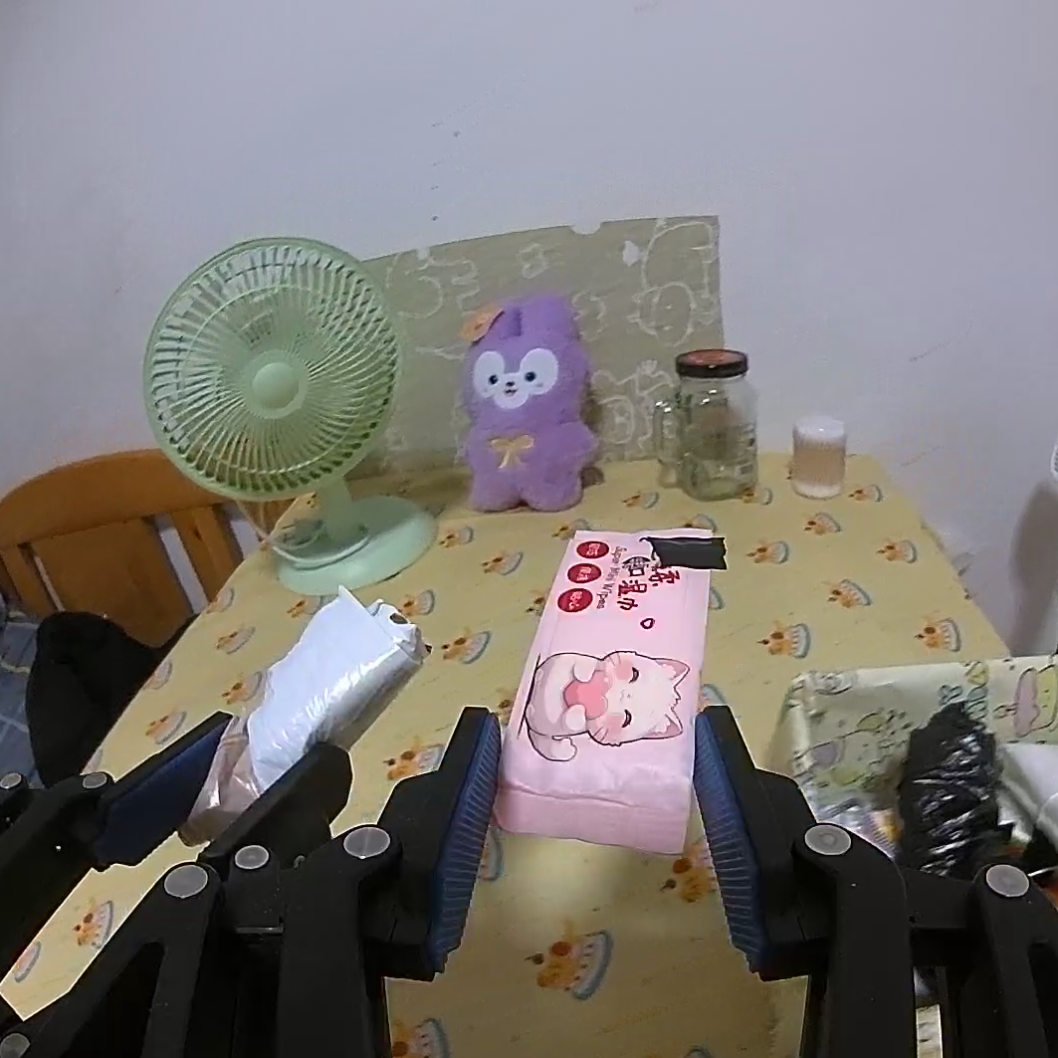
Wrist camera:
Which way would you flick the purple plush toy, left or right from the camera's view, to shrink its gap to the green desk fan?
=> left
Which direction, left or right as seen by the camera, moves the green desk fan horizontally farther from the purple plush toy?
=> left
Suppose the green desk fan and the purple plush toy were shifted, keeping their distances from the camera, so it looked straight through both. Which would be at the back, the green desk fan or the purple plush toy?
=> the purple plush toy
